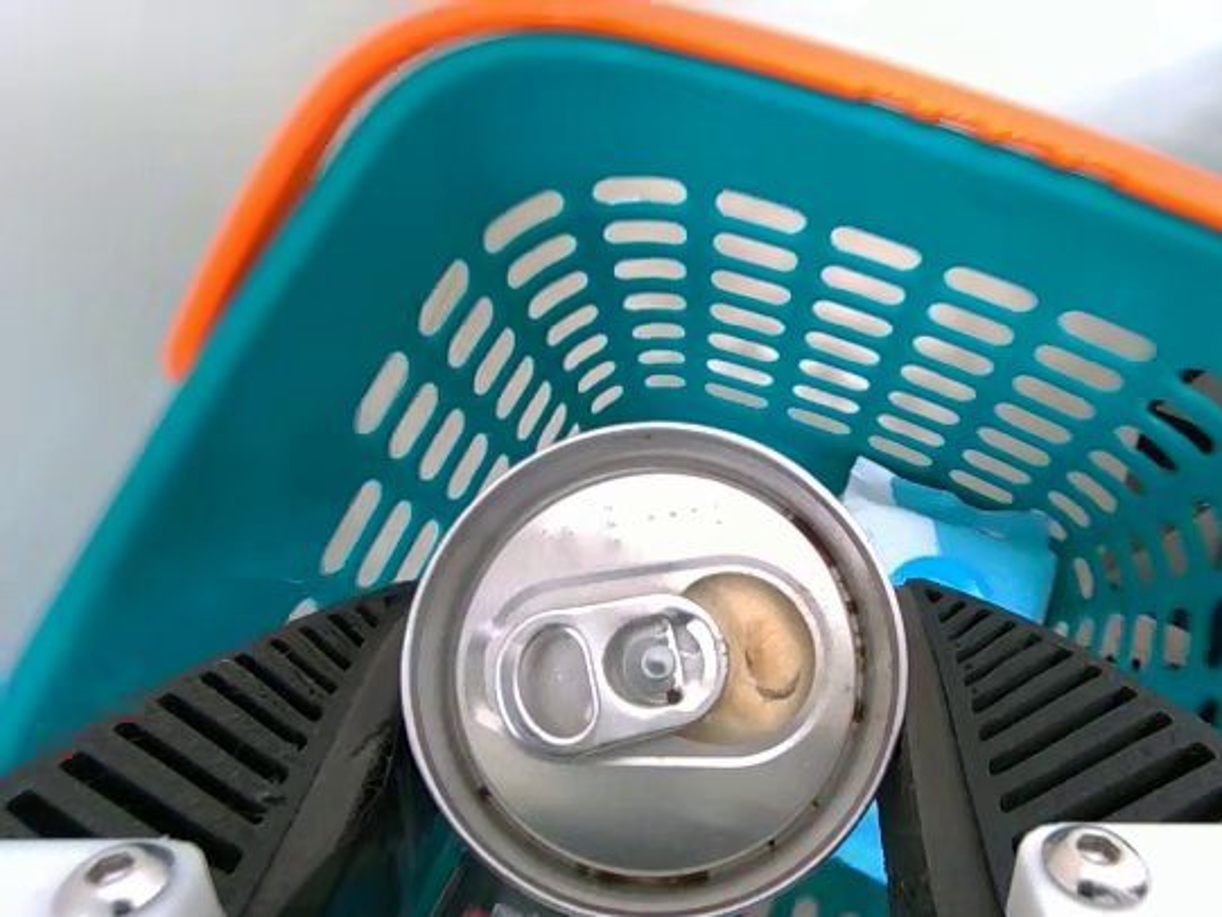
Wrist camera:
the purple can at pixel <543, 531> physical width (centimeters): 6
Distance (the teal basket at pixel <904, 168>, the purple can at pixel <543, 531>) (centimeters): 16
deeper object, the teal basket at pixel <904, 168> vs the purple can at pixel <543, 531>: teal basket
